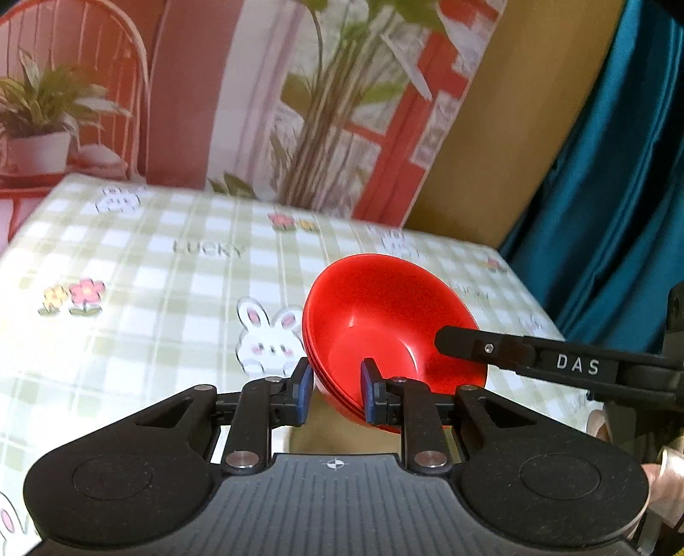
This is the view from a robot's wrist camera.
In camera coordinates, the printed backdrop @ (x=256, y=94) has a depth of 0.41 m.
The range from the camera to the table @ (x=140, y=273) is 0.31 m.
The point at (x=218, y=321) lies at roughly 0.30 m from the camera.
